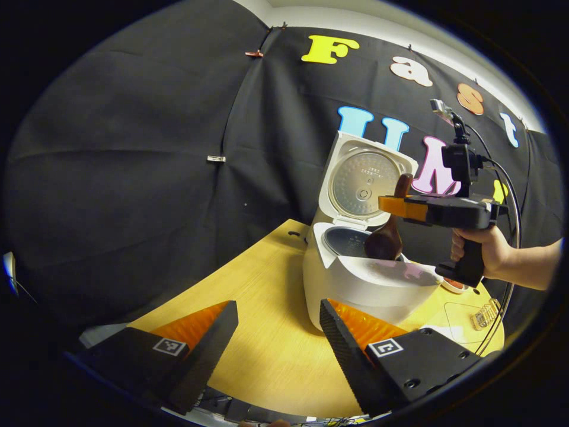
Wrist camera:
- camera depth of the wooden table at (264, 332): 0.271m
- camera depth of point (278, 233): 0.717m
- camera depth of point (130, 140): 0.405m
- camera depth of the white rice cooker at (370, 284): 0.226m
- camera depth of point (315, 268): 0.340m
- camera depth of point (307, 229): 0.832m
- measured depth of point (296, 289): 0.417m
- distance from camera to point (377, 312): 0.244m
